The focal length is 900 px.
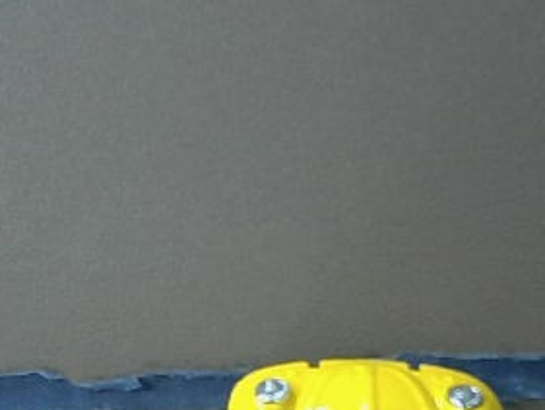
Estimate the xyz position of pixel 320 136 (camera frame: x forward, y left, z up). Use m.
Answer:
(0.170, -0.009, 0.013)

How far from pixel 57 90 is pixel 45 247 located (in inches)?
1.18

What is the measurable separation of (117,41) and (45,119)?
0.02 meters

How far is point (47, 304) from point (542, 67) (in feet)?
0.34

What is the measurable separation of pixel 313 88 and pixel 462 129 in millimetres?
29

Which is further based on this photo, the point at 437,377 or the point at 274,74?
the point at 274,74

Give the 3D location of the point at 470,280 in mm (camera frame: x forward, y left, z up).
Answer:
(167, -37, -14)

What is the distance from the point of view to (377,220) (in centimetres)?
16.9

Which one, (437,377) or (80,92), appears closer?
(437,377)

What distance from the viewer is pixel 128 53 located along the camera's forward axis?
174 millimetres

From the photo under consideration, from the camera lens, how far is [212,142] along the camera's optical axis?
0.564 ft

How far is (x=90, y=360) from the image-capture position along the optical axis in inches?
6.73

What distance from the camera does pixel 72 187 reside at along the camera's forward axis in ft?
0.57

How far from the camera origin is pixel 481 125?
16.8 cm

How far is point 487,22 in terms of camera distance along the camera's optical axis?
6.67 inches

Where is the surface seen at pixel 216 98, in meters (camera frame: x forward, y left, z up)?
(0.172, 0.011, 0.020)

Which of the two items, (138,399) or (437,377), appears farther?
(138,399)

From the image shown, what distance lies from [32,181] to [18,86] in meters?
0.02

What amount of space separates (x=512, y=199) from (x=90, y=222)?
0.261ft

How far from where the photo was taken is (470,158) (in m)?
0.17

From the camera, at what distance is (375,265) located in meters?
0.17
